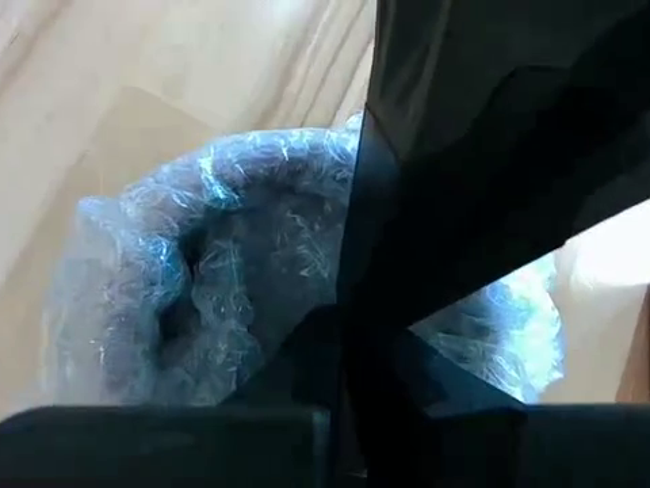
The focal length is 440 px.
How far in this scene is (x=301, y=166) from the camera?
11.4cm

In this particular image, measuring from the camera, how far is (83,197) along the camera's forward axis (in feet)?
0.502

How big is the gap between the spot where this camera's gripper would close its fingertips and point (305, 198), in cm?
3.6

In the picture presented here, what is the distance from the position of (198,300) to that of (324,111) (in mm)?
101

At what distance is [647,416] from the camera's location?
35 millimetres

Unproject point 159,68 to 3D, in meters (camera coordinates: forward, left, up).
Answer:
(0.165, 0.063, 0.067)

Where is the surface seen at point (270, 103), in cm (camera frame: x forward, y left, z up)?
(17.5, 2.2, 5.6)

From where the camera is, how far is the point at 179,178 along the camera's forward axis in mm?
107

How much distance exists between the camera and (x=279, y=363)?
0.069m

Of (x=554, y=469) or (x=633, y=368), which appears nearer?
(x=554, y=469)

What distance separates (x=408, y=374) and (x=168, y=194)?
72 millimetres

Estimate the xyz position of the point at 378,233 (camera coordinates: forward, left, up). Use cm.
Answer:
(6.9, -0.8, 0.2)

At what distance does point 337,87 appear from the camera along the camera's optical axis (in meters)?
0.183

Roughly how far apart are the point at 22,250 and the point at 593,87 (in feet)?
0.547

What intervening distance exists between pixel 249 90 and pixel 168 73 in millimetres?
31

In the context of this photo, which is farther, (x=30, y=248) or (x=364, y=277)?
(x=30, y=248)

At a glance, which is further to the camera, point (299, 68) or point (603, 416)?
point (299, 68)

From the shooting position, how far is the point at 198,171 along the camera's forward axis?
10.8cm

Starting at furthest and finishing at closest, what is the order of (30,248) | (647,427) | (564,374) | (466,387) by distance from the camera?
(564,374) > (30,248) > (466,387) > (647,427)

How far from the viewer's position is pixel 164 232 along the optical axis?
0.346ft

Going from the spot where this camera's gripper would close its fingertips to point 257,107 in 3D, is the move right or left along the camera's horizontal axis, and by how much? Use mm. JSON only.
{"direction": "left", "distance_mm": 34}

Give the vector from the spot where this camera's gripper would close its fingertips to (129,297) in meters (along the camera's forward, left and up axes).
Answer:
(-0.009, 0.053, 0.007)

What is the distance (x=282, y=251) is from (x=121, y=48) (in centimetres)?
10.8

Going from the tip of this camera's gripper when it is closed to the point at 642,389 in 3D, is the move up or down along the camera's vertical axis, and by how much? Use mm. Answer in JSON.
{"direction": "down", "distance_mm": 51}

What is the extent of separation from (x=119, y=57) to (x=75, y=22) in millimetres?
20

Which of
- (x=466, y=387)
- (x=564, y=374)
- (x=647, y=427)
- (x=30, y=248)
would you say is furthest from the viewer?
(x=564, y=374)

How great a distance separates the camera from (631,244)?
220 millimetres
